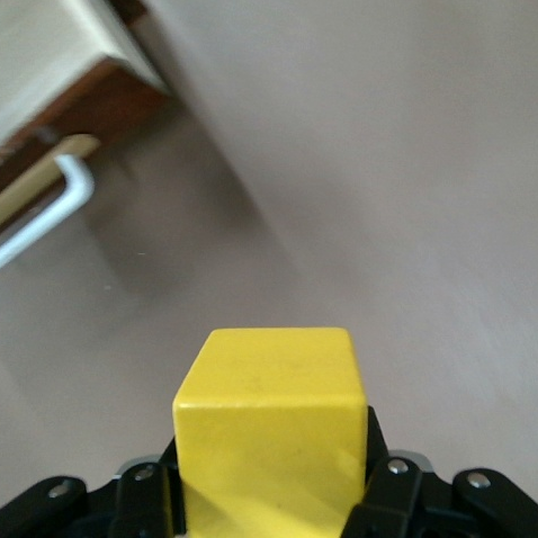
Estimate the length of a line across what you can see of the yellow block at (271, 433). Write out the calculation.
Actual span ≈ 4.9 cm
Edge pixels: (176, 433), (366, 433)
Apparent span = 366 − 176 = 190 px
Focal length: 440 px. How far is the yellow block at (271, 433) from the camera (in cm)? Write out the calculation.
Distance = focal length × actual span / apparent span = 440 × 4.9 / 190 = 11.3 cm
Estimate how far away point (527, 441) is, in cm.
41.6
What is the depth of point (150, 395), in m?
0.476
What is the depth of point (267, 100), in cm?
43.6
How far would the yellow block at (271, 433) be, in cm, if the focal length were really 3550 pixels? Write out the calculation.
Distance = focal length × actual span / apparent span = 3550 × 4.9 / 190 = 91.6 cm
